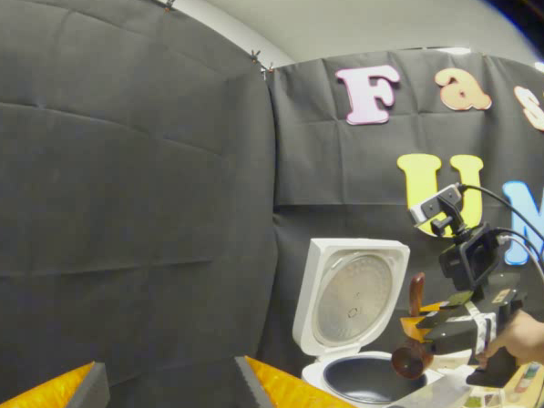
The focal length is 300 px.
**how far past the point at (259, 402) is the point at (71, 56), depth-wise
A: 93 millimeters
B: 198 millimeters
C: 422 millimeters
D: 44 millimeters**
C

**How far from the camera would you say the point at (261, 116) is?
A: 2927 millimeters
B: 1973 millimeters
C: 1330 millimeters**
C

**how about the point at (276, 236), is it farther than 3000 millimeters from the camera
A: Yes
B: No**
B

